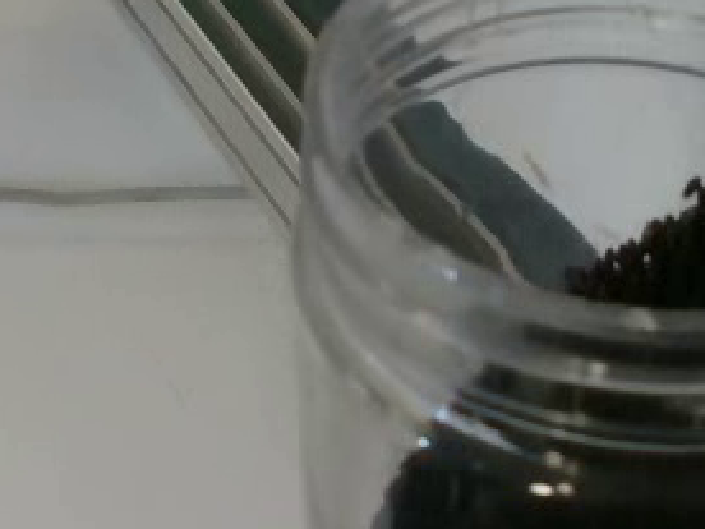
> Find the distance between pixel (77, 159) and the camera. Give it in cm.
83.5 centimetres.
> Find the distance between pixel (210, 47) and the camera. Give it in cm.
78.4 centimetres.
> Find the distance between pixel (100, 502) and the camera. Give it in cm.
68.5 centimetres.
